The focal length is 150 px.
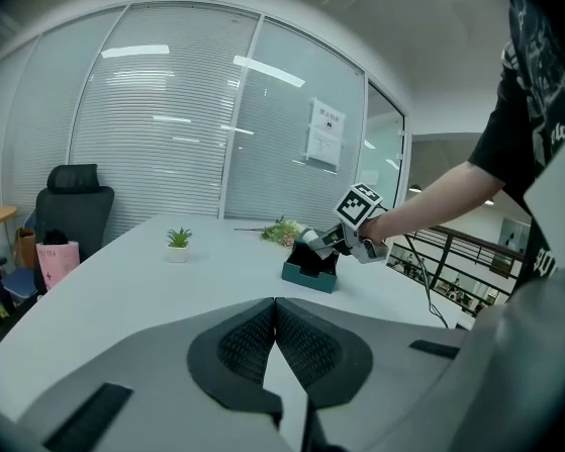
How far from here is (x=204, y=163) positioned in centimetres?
80.4

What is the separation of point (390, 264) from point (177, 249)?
3204mm

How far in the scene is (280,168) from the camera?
3.353ft

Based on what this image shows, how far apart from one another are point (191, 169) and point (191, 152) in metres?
0.103

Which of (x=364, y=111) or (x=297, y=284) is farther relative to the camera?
(x=364, y=111)

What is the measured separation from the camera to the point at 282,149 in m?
0.992

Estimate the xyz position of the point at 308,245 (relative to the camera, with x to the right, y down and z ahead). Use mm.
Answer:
(70, 51, 402)

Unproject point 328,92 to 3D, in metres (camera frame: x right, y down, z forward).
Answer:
(0.405, -1.118, 1.020)

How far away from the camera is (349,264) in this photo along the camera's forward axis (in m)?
0.547

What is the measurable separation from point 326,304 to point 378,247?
17.1cm

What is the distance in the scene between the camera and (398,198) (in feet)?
5.924

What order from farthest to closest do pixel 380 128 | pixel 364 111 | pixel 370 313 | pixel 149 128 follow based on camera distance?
pixel 380 128 → pixel 364 111 → pixel 149 128 → pixel 370 313

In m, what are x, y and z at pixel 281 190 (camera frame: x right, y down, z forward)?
(-0.006, -0.252, 1.068)

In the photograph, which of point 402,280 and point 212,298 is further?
point 402,280

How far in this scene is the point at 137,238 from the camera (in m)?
0.413

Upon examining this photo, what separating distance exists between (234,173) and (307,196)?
57.2cm

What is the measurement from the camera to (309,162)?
1.105 m

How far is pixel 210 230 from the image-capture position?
0.662 m

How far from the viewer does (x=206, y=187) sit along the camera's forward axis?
0.846m

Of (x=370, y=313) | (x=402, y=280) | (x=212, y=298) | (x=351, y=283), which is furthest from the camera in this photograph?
(x=402, y=280)

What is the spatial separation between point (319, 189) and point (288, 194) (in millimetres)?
286

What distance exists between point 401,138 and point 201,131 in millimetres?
2426

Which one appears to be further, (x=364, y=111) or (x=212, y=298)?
(x=364, y=111)
